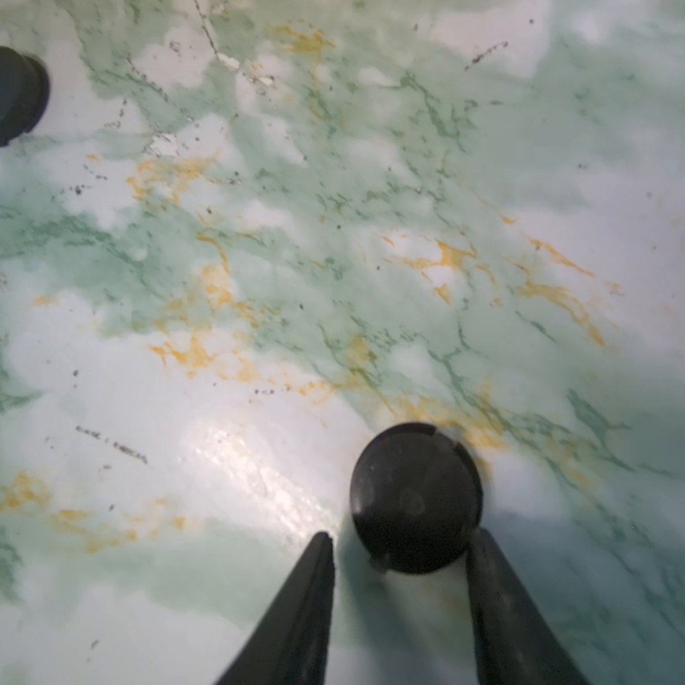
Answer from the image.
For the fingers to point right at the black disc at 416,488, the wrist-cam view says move up.
